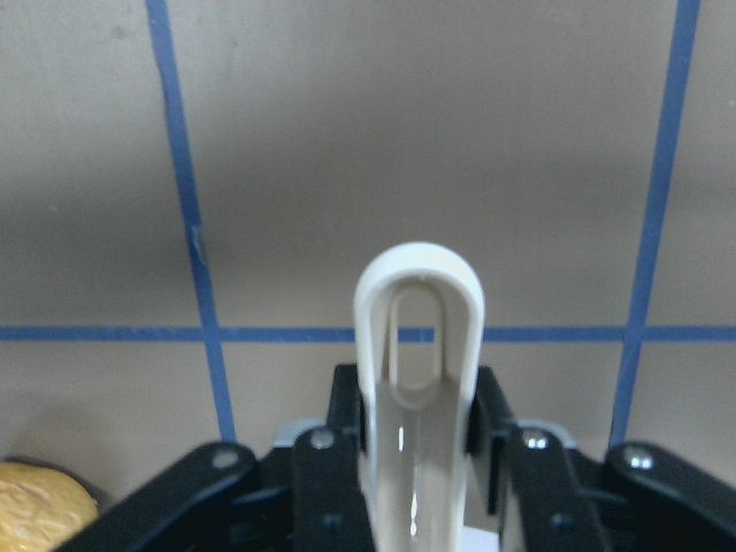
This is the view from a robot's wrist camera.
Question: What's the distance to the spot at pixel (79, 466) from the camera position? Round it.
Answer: 14 inches.

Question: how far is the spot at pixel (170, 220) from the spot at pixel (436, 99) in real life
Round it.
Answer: 6 inches.

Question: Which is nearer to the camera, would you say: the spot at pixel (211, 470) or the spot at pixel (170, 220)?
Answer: The spot at pixel (211, 470).

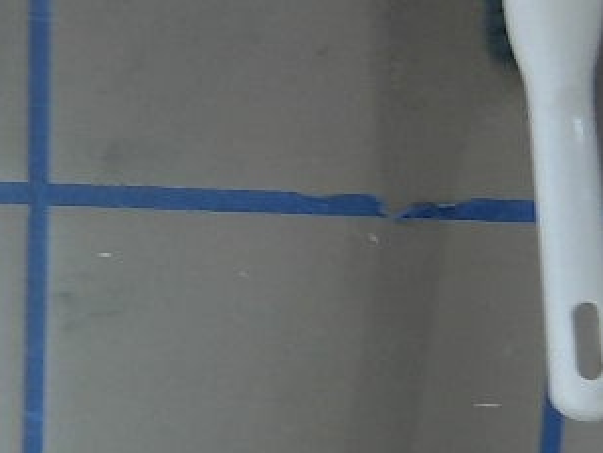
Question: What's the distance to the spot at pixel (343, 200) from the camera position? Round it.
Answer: 16 inches.

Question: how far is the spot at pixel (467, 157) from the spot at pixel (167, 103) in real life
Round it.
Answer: 5 inches.

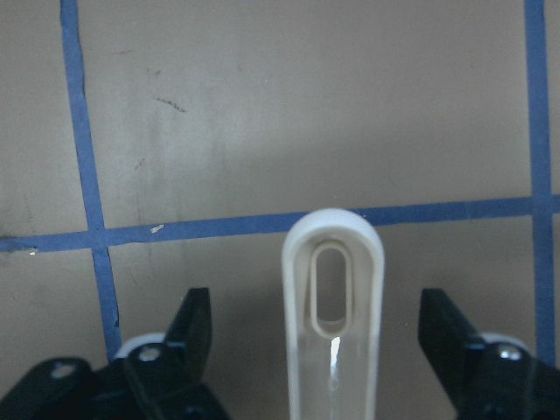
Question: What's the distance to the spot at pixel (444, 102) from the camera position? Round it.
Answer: 8 inches.

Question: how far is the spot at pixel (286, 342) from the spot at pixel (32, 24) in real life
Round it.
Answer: 9 inches.

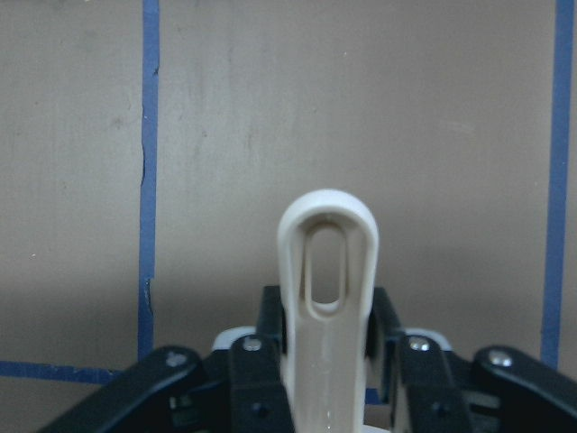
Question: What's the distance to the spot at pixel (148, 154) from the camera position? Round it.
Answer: 10 inches.

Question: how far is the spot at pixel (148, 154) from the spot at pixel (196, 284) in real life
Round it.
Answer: 3 inches.

